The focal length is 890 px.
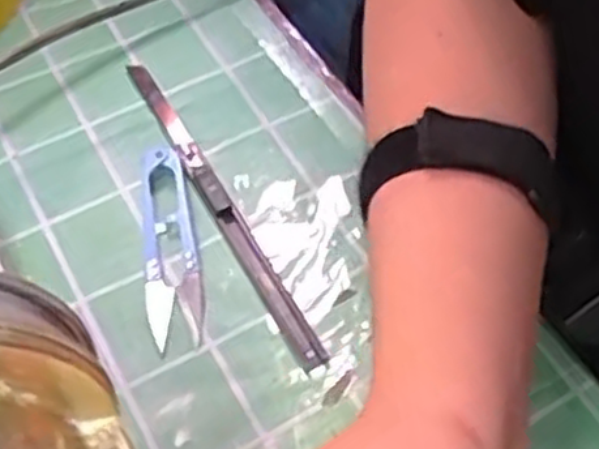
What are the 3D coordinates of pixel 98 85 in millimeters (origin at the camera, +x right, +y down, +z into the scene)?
(-103, -71, 463)

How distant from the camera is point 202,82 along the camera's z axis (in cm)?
45.9

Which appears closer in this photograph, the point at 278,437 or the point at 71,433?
the point at 71,433

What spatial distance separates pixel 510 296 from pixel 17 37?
334 mm

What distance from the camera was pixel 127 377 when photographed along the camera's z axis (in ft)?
1.198

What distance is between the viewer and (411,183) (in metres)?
0.297

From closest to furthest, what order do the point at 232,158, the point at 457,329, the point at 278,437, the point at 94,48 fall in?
1. the point at 457,329
2. the point at 278,437
3. the point at 232,158
4. the point at 94,48

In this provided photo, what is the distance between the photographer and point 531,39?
0.339 meters

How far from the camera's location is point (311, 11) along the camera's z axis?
80.1cm

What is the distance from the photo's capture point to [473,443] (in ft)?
0.726

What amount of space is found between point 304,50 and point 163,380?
0.198 metres

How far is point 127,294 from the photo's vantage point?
1.272 ft

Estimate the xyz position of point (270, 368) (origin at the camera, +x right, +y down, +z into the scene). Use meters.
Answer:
(-0.012, 0.059, 0.363)

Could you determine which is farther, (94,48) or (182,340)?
(94,48)

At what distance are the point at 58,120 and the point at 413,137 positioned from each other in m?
0.219

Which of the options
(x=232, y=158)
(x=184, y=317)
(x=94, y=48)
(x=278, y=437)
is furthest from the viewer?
(x=94, y=48)

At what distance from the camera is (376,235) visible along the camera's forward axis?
301 millimetres

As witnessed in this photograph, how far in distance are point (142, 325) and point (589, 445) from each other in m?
0.188

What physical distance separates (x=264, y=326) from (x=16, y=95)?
192mm

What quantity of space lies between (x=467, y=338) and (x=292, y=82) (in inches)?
9.44

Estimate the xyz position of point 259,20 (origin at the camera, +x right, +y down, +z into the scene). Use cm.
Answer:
(-2.2, -11.1, 48.5)

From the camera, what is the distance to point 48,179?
0.425 meters

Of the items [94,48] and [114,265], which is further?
[94,48]
